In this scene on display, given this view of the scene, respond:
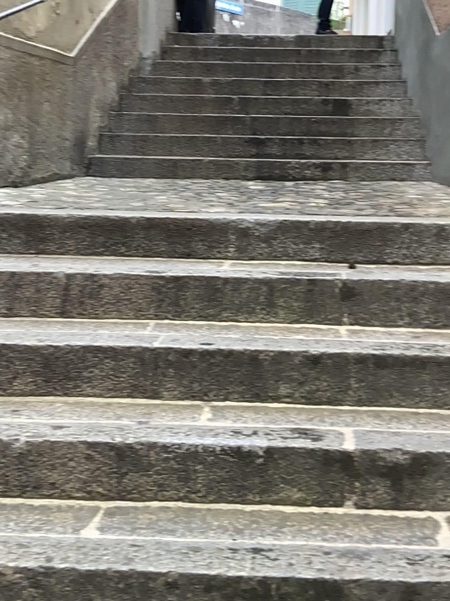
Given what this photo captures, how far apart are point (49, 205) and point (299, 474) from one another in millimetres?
1509

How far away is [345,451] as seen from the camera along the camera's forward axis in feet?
6.79

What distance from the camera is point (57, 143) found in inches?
189

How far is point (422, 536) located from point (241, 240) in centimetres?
129

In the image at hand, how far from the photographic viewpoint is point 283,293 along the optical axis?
2.62m

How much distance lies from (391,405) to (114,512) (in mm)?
783

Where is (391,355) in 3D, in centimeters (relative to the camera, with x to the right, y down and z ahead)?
(48, 16, 236)

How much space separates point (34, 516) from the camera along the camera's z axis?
202 cm

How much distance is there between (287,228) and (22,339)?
1.02 meters

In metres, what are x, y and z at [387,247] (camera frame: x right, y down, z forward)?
(0.57, -0.18, 2.81)

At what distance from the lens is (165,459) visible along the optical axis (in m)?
2.11

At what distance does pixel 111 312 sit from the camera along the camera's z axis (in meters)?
2.61

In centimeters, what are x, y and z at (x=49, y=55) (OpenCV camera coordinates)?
(-99, -138, 456)

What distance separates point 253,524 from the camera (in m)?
1.97

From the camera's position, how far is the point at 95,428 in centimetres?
218

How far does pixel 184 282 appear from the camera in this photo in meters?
2.65
